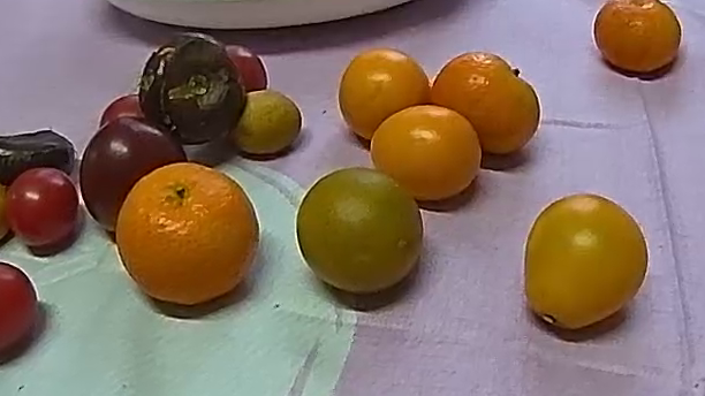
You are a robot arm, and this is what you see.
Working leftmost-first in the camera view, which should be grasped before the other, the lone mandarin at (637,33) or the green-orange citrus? the green-orange citrus
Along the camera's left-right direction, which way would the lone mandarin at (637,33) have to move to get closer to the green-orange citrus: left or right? left
